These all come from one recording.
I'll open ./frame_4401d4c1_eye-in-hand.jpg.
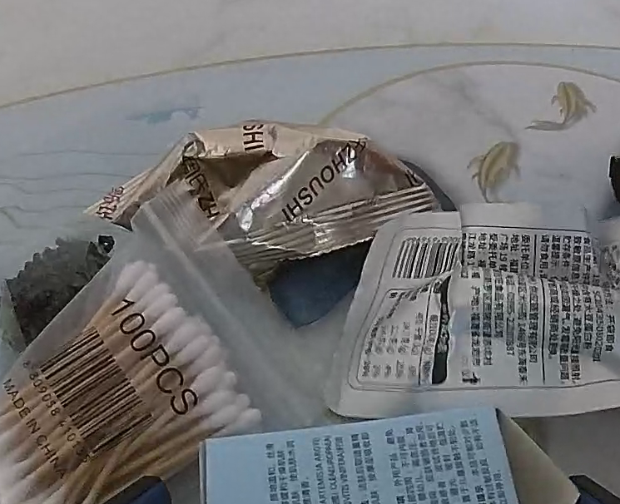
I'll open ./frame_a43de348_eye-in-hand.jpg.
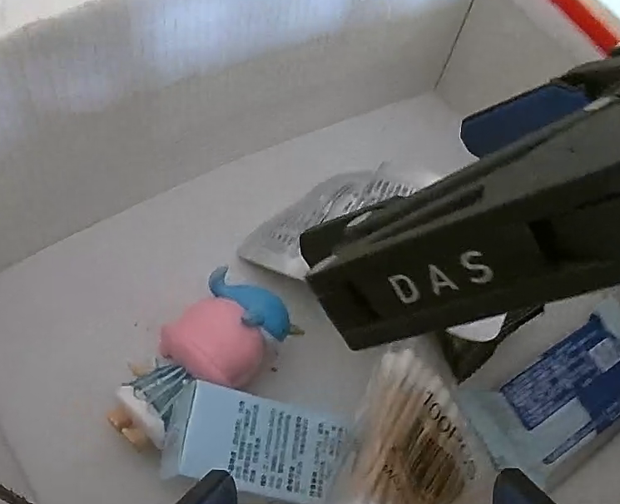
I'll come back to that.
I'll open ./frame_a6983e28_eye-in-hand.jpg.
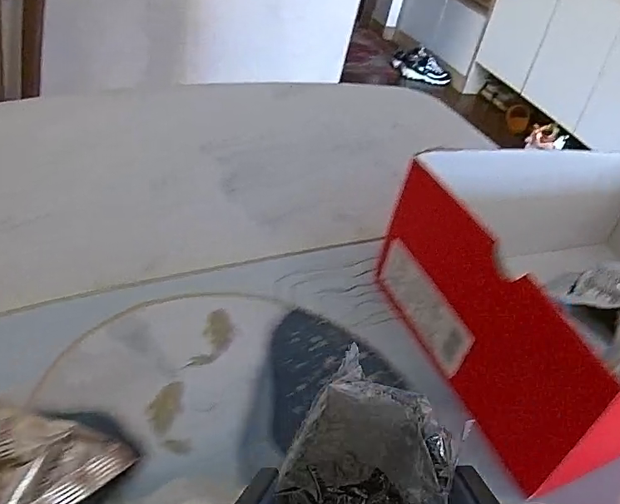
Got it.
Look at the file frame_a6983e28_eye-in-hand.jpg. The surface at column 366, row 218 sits 52.5 centimeters from the camera.
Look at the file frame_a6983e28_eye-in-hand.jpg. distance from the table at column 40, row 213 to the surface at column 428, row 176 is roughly 29.0 centimeters
